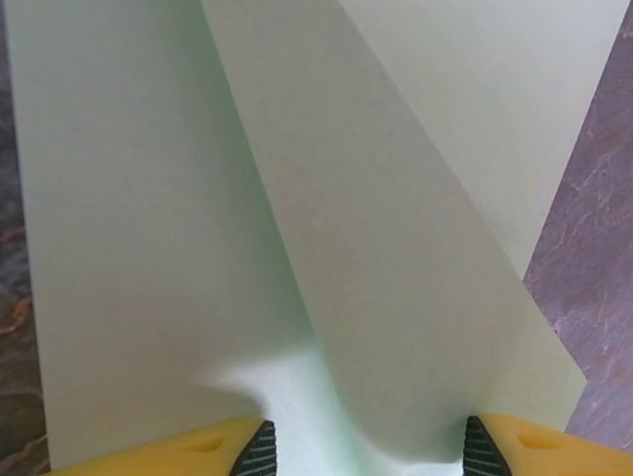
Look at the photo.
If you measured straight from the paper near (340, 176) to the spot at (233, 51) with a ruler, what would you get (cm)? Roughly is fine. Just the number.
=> 2
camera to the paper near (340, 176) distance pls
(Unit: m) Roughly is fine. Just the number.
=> 0.08
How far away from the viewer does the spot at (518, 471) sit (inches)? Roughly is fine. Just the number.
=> 3
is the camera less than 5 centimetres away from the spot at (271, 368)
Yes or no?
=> No.
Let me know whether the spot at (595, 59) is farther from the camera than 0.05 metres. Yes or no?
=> Yes.
